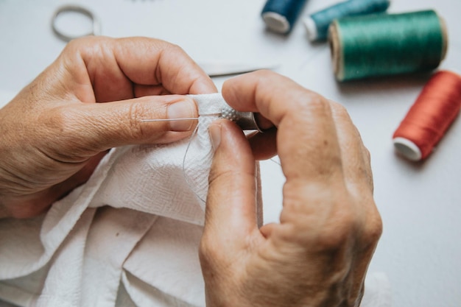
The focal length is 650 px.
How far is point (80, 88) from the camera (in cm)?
28.6
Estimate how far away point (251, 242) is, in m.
0.229
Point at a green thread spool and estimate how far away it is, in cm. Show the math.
Pixel: (386, 43)
Edges: (331, 51), (446, 37)
Apparent size = sqrt((446 - 331)^2 + (51 - 37)^2) = 116 px
True size ≈ 6.2 cm
Distance = focal length * true size / apparent size = 650 * 6.2 / 116 = 34.7 cm
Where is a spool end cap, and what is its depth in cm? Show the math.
Pixel: (407, 149)
Edges: (394, 138), (420, 159)
Apparent size = sqrt((420 - 394)^2 + (159 - 138)^2) = 33 px
True size ≈ 1.7 cm
Distance = focal length * true size / apparent size = 650 * 1.7 / 33 = 33.5 cm
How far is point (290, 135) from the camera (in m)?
0.221
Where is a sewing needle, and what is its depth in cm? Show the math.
Pixel: (171, 119)
Edges: (140, 121), (198, 118)
Apparent size = sqrt((198 - 140)^2 + (121 - 118)^2) = 58 px
True size ≈ 2.3 cm
Distance = focal length * true size / apparent size = 650 * 2.3 / 58 = 25.8 cm
